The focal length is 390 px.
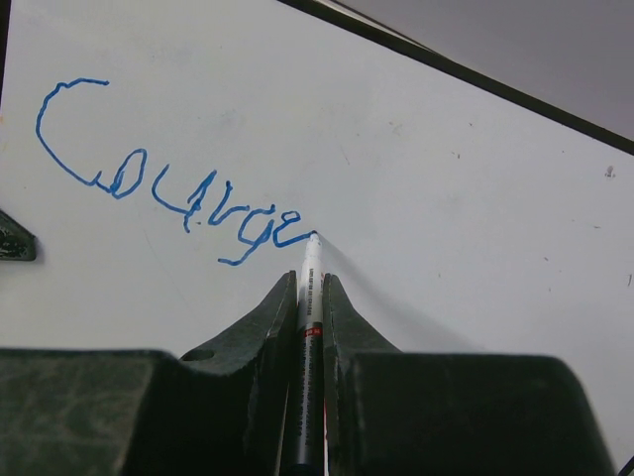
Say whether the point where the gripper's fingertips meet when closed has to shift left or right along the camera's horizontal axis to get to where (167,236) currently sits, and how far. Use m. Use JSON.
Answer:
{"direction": "left", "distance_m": 0.084}

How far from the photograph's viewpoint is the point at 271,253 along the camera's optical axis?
223 millimetres

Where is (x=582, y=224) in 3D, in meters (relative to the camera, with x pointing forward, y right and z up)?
(0.203, 0.136, 0.006)

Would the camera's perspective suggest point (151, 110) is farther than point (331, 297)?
Yes

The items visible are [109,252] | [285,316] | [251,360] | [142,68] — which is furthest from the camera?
[109,252]

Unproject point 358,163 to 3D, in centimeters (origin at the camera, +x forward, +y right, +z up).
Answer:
(20.2, 1.7, 3.8)

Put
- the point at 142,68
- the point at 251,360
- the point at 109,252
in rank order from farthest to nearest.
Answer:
the point at 109,252 → the point at 142,68 → the point at 251,360

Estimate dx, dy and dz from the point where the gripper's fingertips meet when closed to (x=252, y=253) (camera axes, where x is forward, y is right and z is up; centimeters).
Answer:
(7.4, -3.6, 0.8)

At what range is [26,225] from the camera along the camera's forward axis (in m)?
0.210

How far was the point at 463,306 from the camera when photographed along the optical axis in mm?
224

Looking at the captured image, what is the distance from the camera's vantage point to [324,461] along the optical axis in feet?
0.291

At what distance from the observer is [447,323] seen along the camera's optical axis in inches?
8.97

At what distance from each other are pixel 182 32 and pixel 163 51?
13mm

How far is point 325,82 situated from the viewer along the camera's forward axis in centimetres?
18.8

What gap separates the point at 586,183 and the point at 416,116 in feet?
0.309

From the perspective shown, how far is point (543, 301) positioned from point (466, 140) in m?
0.103

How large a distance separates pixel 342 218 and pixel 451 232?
0.059 metres

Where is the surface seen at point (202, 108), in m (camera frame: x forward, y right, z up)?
(0.192, -0.060, 0.063)

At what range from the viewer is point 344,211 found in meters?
0.212

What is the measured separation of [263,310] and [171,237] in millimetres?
136

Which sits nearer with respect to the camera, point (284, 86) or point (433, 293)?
point (284, 86)

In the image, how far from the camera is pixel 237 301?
0.235 m

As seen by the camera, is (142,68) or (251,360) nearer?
(251,360)

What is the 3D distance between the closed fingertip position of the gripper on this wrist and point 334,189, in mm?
74

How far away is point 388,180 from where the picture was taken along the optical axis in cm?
20.4

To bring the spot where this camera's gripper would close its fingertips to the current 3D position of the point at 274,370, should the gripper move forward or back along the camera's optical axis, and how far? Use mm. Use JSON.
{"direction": "back", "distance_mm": 66}

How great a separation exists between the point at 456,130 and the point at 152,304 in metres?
0.198
